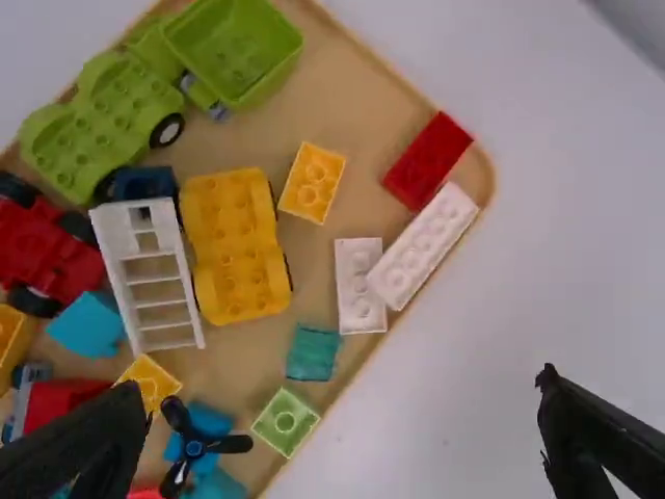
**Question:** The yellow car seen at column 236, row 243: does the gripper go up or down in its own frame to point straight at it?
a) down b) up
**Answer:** a

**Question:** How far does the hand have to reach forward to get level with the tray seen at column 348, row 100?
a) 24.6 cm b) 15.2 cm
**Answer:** a

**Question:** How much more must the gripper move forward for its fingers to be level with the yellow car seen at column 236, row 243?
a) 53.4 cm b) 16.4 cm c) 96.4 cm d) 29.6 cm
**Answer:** b

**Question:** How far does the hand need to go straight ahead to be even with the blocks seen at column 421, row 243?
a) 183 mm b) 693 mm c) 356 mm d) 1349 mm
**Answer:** a

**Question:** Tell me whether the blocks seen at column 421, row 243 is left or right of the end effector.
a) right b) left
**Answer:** a

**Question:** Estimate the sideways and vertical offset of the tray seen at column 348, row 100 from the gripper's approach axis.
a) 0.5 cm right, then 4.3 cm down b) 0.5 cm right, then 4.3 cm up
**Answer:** b

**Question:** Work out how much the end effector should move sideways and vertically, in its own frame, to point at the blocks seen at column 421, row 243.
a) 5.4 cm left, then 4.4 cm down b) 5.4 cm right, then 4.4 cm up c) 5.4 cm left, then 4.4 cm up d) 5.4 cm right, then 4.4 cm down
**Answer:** d

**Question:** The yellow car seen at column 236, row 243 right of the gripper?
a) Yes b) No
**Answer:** b

